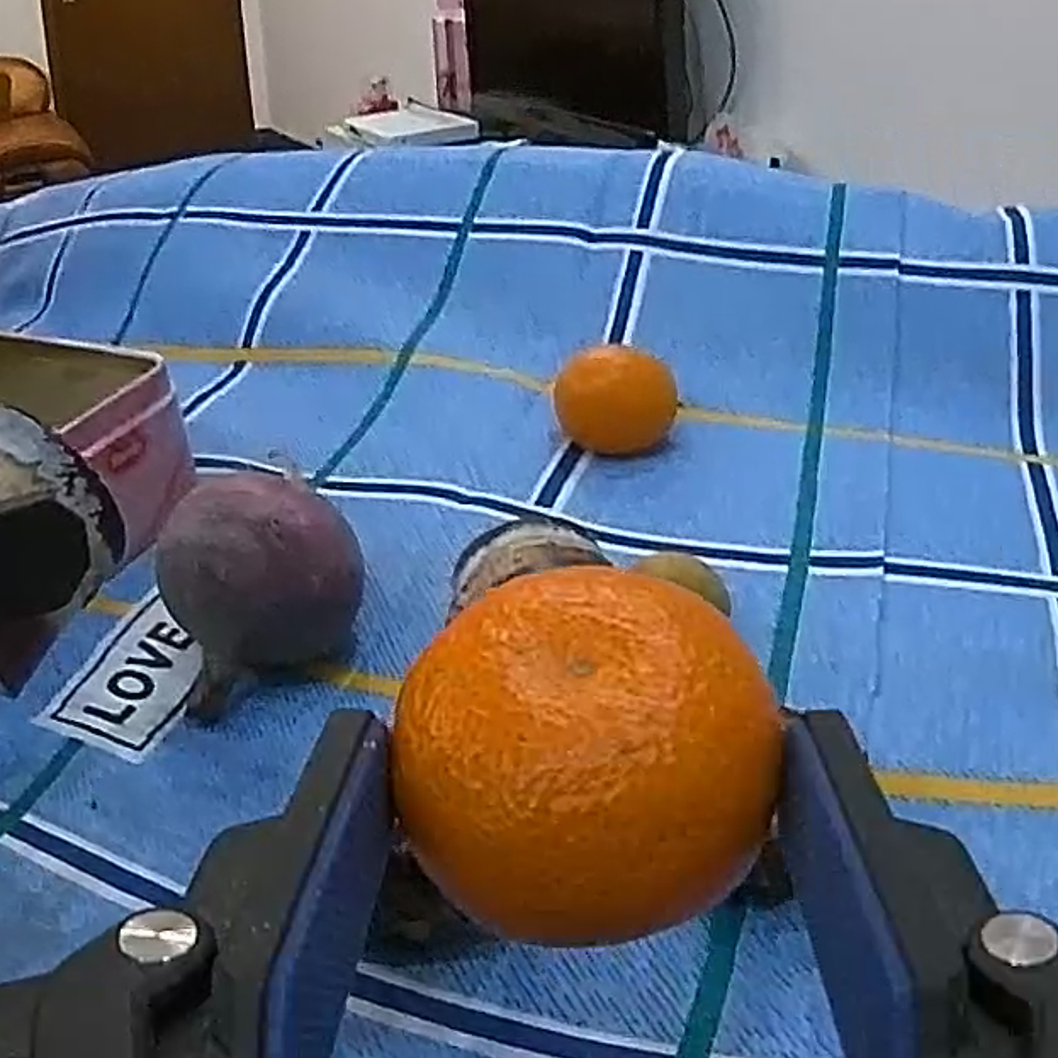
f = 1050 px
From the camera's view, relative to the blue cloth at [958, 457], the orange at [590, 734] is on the left.
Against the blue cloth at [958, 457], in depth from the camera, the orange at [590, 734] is closer.
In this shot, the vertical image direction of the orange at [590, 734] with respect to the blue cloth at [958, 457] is down.
